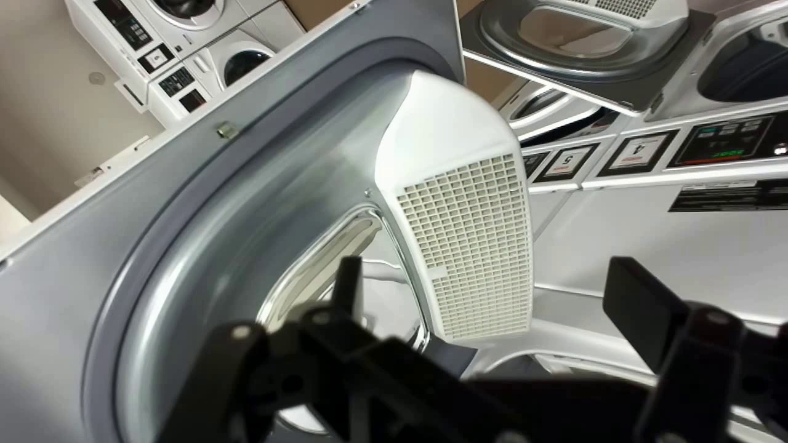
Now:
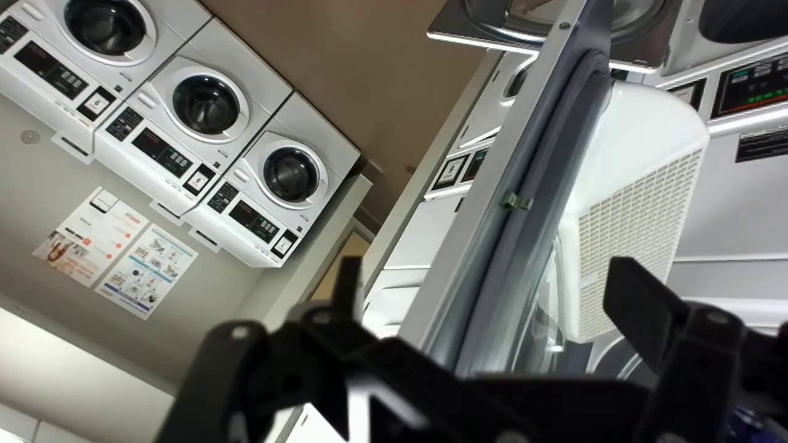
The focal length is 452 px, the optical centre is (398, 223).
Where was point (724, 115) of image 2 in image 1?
[678, 166]
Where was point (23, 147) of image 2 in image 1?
[86, 87]
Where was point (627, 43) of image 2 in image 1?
[619, 83]
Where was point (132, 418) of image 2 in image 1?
hidden
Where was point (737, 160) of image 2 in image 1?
[670, 209]
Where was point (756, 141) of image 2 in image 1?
[694, 194]
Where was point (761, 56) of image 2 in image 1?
[734, 116]
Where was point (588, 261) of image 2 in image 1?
[429, 251]
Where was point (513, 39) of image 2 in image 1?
[517, 62]
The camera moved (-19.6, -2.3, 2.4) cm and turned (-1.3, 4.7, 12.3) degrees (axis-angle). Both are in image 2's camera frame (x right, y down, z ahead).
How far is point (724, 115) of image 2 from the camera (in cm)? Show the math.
Same point in image 1: (678, 166)
Lens distortion: small
Corrected for the turn = (678, 166) rotated by (1.3, -4.7, -12.3) degrees = (612, 106)
Disparity in x = 612 - 724 = -112 px
Pixels from centre = 612 - 398 = 214 px
Depth = (focal length * move right - pixels from centre * move ahead) / disparity = (452 * (-19.6) - 214 * 2.4) / (-112) = (-8859.2 - 513.6) / (-112) = -9372.8 / (-112) = 83.7 cm
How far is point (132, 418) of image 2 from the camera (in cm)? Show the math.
Same point in image 1: hidden, so can't triangulate
Depth: about 373.7 cm
